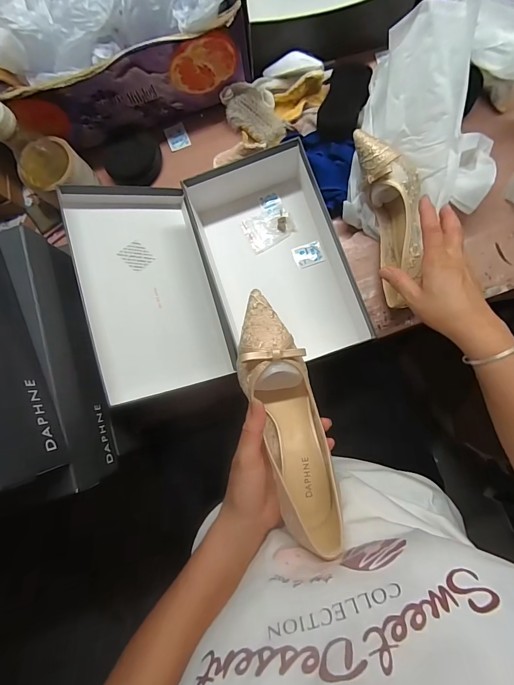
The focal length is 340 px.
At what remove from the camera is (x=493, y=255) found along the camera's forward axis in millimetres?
515

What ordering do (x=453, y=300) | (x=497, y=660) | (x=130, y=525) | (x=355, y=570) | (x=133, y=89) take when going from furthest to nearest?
(x=133, y=89) > (x=130, y=525) > (x=453, y=300) > (x=355, y=570) > (x=497, y=660)

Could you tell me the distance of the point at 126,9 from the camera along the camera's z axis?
18.59 inches

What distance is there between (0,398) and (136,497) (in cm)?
19.7

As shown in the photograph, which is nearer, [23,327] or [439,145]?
[23,327]

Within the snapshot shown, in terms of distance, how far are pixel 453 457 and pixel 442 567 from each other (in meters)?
0.91

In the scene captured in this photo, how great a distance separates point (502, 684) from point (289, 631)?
0.12 metres

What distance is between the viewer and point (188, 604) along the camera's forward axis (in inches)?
12.04

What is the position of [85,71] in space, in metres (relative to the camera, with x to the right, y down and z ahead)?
(-0.226, -0.359, 0.453)

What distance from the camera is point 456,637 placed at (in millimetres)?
191

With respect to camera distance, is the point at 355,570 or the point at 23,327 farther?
the point at 23,327

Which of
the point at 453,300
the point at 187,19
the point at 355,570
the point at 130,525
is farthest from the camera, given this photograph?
the point at 187,19

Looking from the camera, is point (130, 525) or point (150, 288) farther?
point (150, 288)

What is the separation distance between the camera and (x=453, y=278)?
356 mm

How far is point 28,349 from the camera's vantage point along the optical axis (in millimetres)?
359

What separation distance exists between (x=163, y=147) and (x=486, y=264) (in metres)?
0.56

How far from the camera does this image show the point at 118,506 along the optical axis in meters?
0.39

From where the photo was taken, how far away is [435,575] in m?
0.23

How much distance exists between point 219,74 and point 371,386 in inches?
20.70

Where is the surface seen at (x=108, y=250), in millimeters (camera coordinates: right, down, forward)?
(-214, -134, 497)

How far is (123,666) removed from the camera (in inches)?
11.76

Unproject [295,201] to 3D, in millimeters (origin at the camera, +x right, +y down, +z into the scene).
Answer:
(63, -226, 549)

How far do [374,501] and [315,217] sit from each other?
40.9cm
